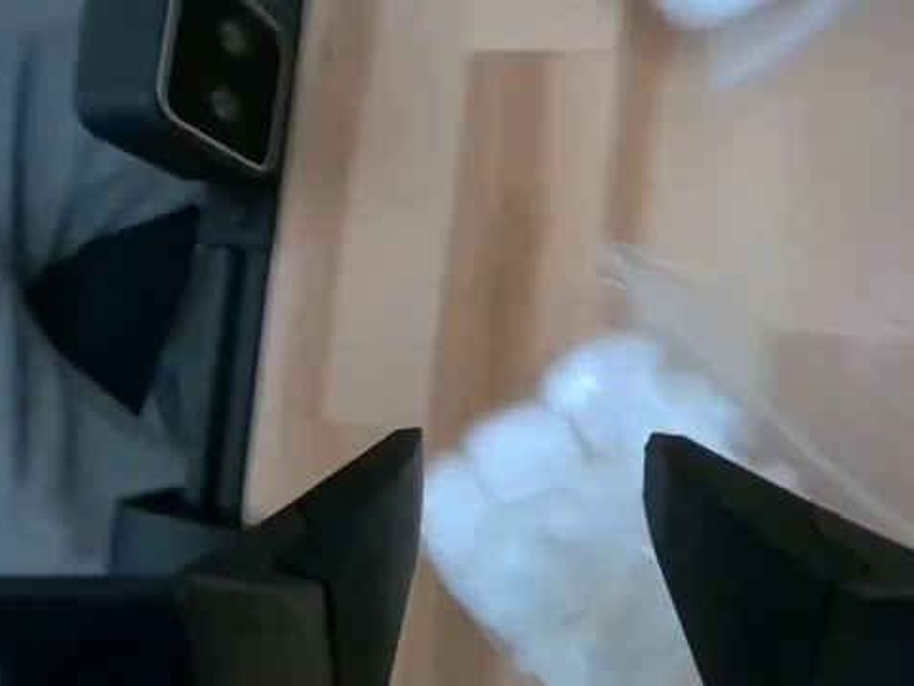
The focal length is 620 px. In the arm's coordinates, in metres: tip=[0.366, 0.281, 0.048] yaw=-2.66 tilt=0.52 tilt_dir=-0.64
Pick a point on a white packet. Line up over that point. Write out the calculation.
White packet: pixel (572, 492)
Spot straight below the gripper: (562, 439)
Error right in the image ≈ 0.002 m
Error up in the image ≈ -0.013 m
Image right, in the arm's axes = (cos(yaw), sin(yaw)) = (cos(-2.66), sin(-2.66)) = (-0.886, -0.463)
Image up, in the arm's axes = (-sin(yaw), cos(yaw)) = (0.463, -0.886)
Move = error right × image right + error up × image up = 0.002 × (-0.886, -0.463) + (-0.013) × (0.463, -0.886) = (-0.008, 0.011) m
Goal = tip + move = (0.366, 0.281) + (-0.008, 0.011) = (0.358, 0.292) m
Length of the move = √((-0.008)² + 0.011²) = 0.014 m
Lined up before the move (within 0.02 m)? 0.014 < 0.02, so yes
